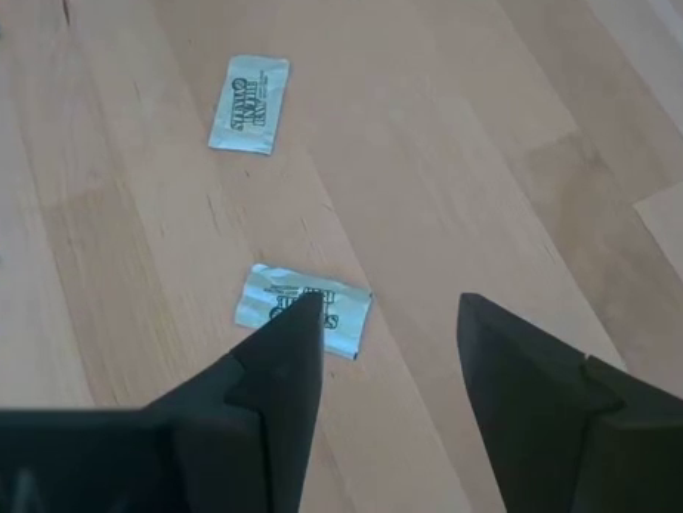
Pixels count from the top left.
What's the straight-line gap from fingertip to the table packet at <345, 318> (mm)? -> The gap between the jaw tips and the table packet at <345, 318> is about 124 millimeters.
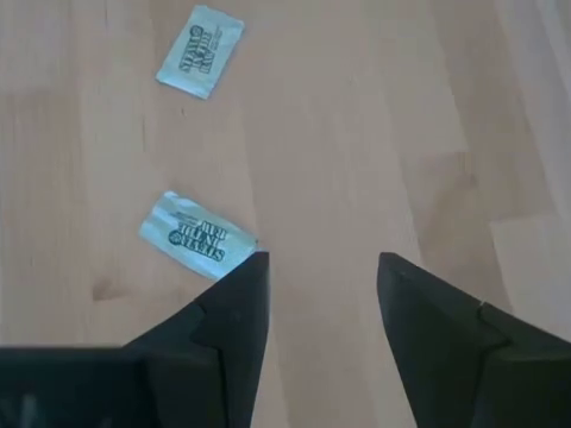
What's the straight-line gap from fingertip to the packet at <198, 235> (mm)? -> The gap between the jaw tips and the packet at <198, 235> is about 126 millimeters.
